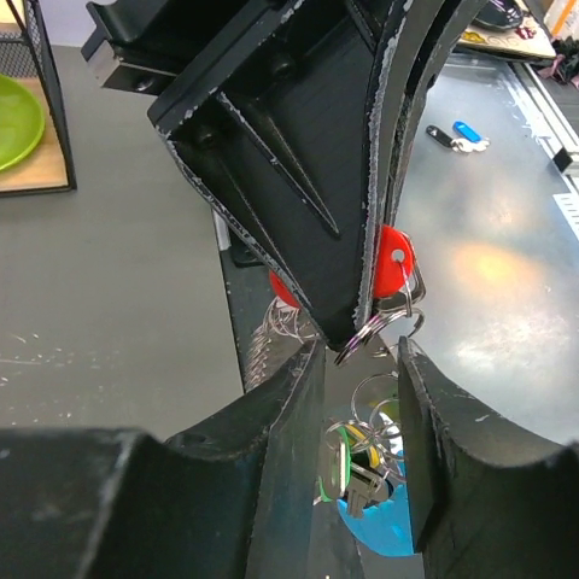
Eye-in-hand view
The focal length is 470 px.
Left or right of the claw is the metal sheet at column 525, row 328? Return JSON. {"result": "right"}
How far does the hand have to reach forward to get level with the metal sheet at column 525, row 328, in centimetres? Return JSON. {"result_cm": 23}
